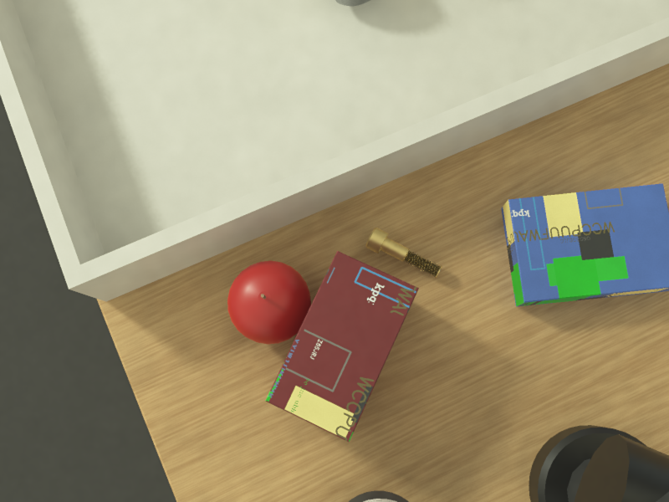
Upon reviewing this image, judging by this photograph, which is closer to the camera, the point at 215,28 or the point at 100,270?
the point at 100,270

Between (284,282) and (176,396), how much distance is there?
0.136 m

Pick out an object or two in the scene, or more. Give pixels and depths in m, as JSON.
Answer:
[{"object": "bolt", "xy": [399, 252], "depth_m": 0.554}, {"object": "box", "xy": [342, 345], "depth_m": 0.482}]

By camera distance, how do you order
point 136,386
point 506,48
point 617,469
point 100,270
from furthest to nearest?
point 506,48
point 136,386
point 100,270
point 617,469

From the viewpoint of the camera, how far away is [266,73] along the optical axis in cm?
60.0

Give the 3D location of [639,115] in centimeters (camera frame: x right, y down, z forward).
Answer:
(25.9, -11.5, 58.4)

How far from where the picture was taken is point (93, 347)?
1.202m

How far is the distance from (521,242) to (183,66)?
32.5 cm

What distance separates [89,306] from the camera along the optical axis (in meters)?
1.216

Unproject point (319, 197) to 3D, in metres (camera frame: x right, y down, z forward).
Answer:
(-0.011, -0.042, 0.538)

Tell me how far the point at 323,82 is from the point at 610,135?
0.814 feet

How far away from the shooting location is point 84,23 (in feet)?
2.020

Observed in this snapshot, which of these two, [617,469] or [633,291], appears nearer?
[617,469]

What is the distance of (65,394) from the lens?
118.8 cm

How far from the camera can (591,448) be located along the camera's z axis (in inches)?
19.70

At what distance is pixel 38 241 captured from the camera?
1.243m

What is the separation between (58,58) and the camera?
610mm

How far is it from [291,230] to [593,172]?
0.257 meters
